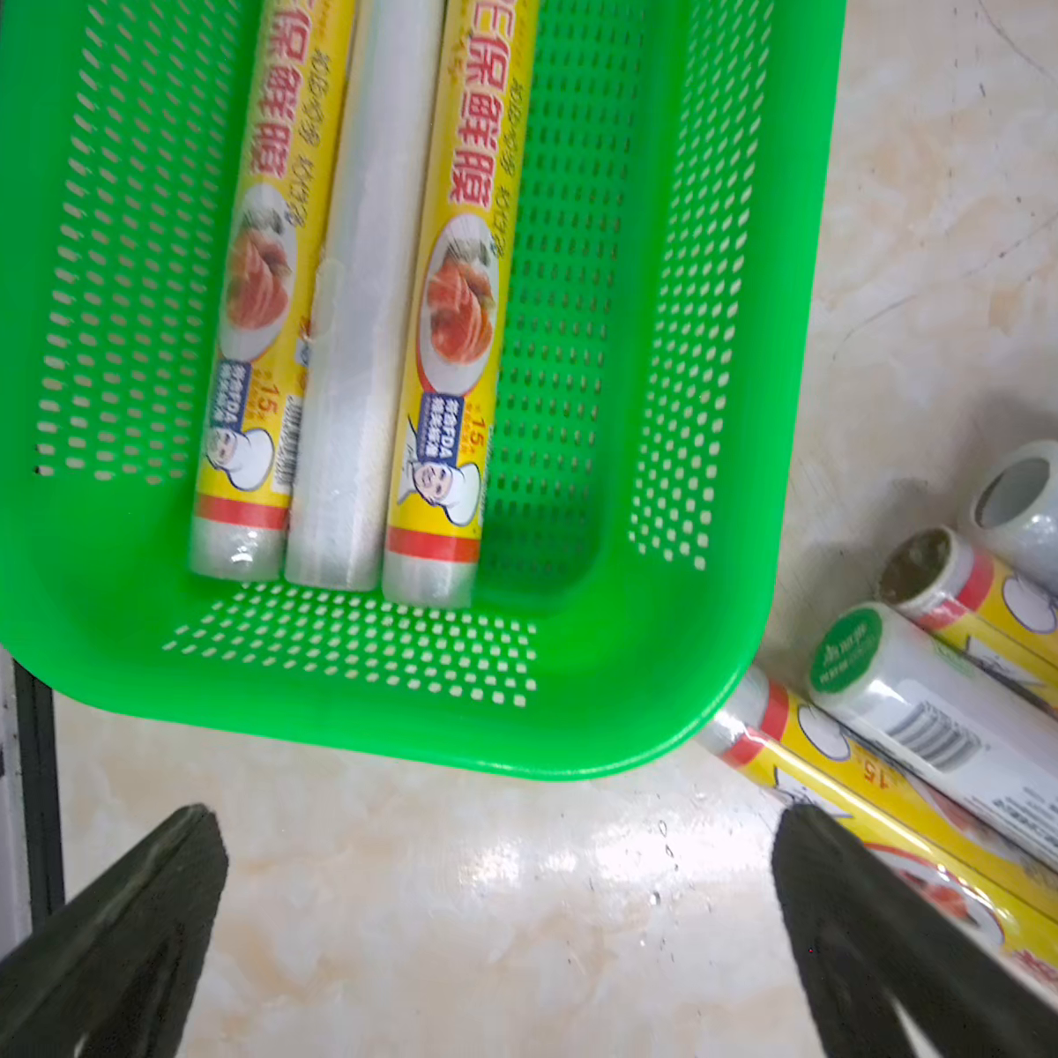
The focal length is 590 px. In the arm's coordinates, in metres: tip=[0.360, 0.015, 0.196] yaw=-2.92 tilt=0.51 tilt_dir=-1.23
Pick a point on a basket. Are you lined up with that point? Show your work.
Basket: pixel (553, 744)
Spot straight below the gripper: (514, 666)
Gap right in the picture ≈ 0.013 m
Gap up in the picture ≈ -0.016 m
Picture right, in the arm's axes = (cos(yaw), sin(yaw)) = (cos(-2.92), sin(-2.92)) = (-0.976, -0.220)
Picture up, in the arm's axes = (-sin(yaw), cos(yaw)) = (0.220, -0.976)
Move = gap right * picture right + gap up * picture up = 0.013 * (-0.976, -0.220) + (-0.016) * (0.220, -0.976) = (-0.016, 0.013) m
New position = tip + move = (0.360, 0.015) + (-0.016, 0.013) = (0.344, 0.028) m
Distance to move = sqrt((-0.016)^2 + 0.013^2) = 0.021 m
Lined up (within 0.02 m)? 0.021 >= 0.02, so no
